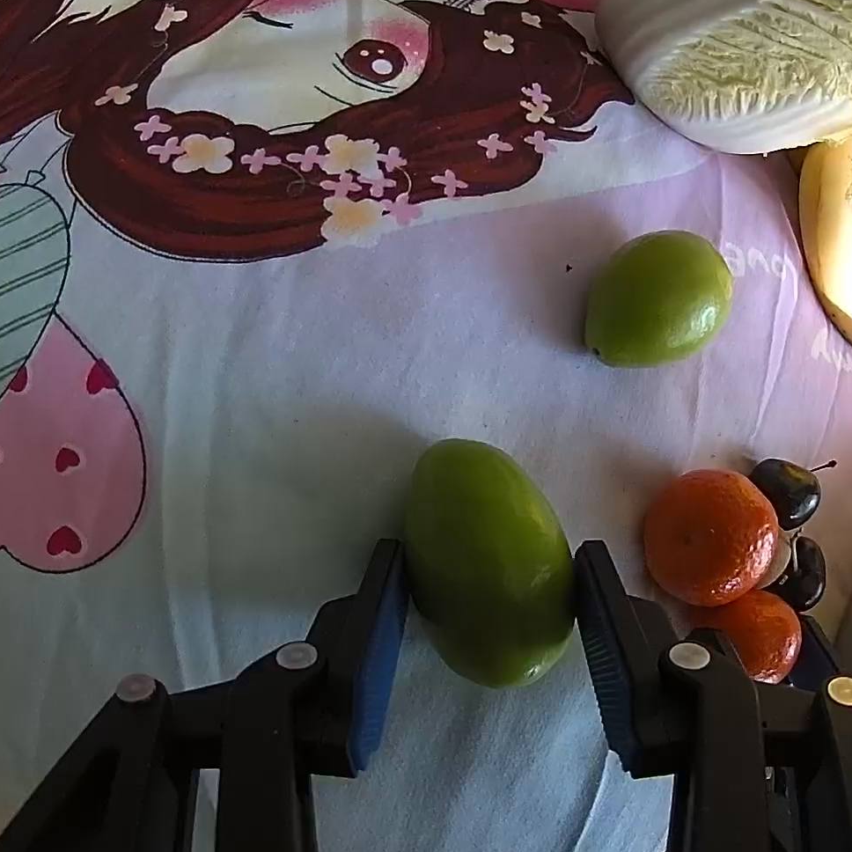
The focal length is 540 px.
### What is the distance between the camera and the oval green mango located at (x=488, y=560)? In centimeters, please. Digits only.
10.6

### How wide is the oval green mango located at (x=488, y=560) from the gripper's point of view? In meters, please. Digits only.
0.035

